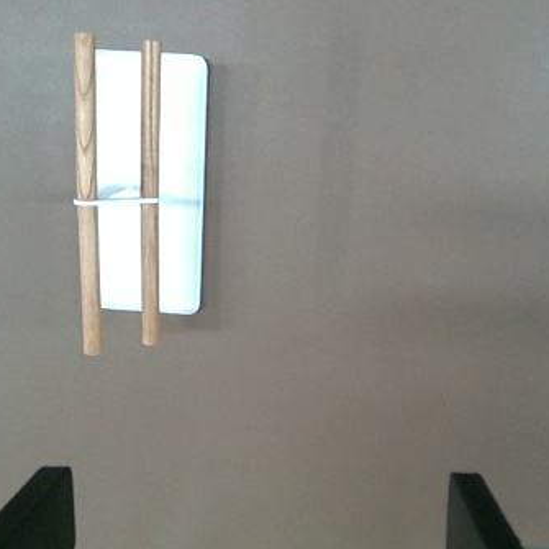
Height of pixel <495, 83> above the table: 0 centimeters.
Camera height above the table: 59 centimeters.
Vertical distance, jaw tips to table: 45 centimeters.
